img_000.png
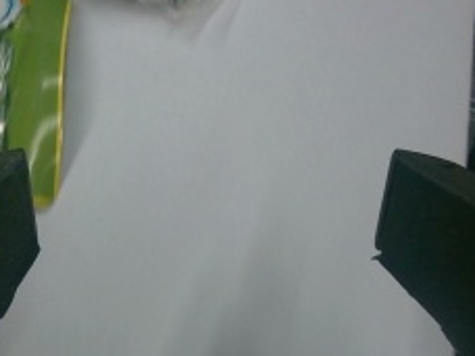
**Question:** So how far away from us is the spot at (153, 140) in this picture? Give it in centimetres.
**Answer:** 20.1 centimetres.

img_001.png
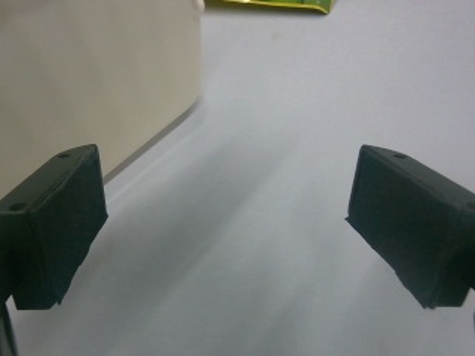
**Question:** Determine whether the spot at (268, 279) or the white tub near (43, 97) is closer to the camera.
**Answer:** The white tub near (43, 97).

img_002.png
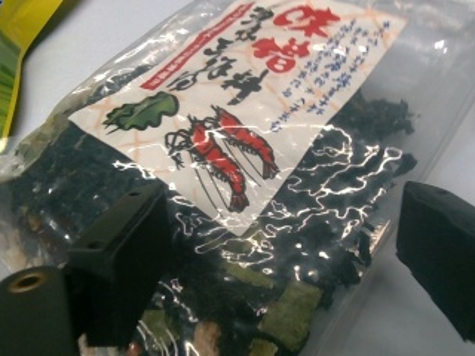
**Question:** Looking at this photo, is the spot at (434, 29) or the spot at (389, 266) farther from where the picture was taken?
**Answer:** The spot at (434, 29).

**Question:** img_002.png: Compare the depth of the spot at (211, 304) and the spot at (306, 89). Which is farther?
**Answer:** The spot at (306, 89).

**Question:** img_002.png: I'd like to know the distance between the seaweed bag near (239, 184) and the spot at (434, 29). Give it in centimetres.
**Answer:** 11.8 centimetres.

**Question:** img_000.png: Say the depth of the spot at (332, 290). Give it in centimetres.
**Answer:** 16.7 centimetres.

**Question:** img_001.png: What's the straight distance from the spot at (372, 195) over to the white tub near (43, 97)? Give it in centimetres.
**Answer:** 10.0 centimetres.

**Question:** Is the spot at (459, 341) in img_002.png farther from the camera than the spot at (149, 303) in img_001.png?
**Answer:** No.

